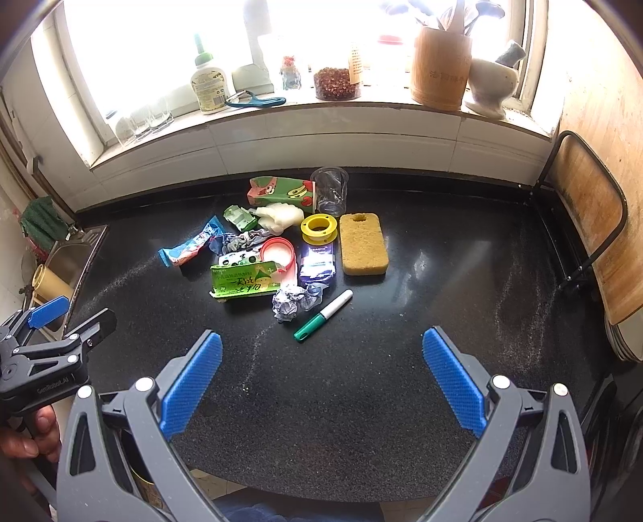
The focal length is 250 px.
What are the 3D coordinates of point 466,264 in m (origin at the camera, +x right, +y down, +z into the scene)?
(0.227, 0.002, 0.342)

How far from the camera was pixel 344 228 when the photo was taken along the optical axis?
367 mm

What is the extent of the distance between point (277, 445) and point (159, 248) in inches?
16.67

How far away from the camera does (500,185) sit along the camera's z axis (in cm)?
38.2

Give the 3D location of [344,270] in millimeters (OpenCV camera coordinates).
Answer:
(30, 9, 342)

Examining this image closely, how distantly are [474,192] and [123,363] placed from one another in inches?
28.90

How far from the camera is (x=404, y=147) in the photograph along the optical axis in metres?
0.374

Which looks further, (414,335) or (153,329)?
(153,329)

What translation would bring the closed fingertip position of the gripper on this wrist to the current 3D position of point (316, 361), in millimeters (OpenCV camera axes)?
(-10, 87, 164)

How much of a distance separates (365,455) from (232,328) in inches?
9.71

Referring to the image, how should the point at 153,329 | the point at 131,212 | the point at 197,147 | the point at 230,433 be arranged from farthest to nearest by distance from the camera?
the point at 131,212 > the point at 197,147 > the point at 153,329 > the point at 230,433

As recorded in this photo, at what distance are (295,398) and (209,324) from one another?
0.547 feet

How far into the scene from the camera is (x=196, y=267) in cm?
39.0

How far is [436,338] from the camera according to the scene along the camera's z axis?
100 mm

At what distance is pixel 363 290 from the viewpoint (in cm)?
33.9

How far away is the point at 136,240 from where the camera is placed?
1.487 feet

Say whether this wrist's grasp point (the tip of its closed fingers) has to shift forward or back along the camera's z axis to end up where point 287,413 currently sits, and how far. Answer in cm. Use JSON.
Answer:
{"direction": "forward", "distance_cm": 13.0}

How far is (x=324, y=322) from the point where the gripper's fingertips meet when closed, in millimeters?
195

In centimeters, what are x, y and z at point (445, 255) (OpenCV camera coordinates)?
(19.3, -1.3, 35.5)

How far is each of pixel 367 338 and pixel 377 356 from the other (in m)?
0.028

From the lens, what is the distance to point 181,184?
471 mm

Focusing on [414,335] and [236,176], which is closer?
[414,335]

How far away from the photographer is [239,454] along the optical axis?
0.229 metres

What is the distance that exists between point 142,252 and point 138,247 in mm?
30

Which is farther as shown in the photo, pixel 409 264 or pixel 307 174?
pixel 307 174

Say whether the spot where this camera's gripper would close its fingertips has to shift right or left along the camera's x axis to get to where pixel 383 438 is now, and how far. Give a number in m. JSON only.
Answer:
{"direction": "right", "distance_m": 0.071}

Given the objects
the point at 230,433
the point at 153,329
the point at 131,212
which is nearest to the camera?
the point at 230,433
